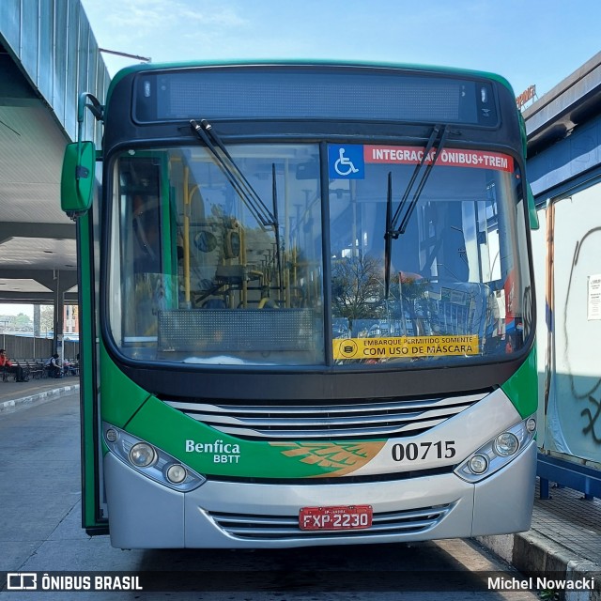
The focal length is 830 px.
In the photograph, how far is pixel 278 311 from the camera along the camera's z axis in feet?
16.0

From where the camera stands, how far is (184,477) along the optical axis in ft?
15.3

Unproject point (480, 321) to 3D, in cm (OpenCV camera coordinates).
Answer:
(110, 13, 508)

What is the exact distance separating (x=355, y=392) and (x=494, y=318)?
1.06 meters

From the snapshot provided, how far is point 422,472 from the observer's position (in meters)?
4.76

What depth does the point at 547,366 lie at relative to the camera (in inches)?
299

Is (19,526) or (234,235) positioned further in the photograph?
(19,526)

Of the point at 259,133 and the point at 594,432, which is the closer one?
the point at 259,133

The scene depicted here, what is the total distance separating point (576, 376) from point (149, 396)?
406 cm

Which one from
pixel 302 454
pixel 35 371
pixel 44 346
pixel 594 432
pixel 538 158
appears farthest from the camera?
pixel 44 346

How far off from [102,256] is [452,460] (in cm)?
239

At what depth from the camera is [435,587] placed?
540 centimetres

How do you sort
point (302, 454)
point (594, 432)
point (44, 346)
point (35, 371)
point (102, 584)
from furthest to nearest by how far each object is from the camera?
point (44, 346) → point (35, 371) → point (594, 432) → point (102, 584) → point (302, 454)

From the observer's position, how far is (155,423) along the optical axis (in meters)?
4.70

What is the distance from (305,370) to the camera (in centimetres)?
473

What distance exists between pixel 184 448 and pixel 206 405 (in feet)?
0.87

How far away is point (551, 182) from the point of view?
8211 mm

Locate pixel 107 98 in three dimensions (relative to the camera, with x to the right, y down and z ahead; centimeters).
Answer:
(-123, -129, 531)

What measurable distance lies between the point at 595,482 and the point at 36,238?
2735 centimetres

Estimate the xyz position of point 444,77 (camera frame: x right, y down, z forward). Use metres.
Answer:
(0.93, -1.44, 5.36)

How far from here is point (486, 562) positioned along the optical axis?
20.0ft

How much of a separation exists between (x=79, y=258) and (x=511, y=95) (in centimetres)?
299
